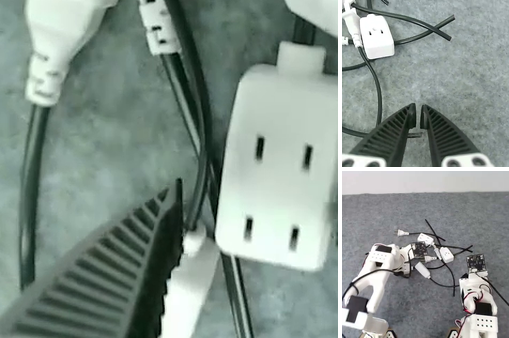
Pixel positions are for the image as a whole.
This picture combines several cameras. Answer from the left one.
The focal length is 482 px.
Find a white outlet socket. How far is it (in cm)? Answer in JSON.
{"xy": [283, 170], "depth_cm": 11.9}
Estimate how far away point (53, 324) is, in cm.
7.9
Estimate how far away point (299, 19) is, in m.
0.122
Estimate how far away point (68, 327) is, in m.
0.079
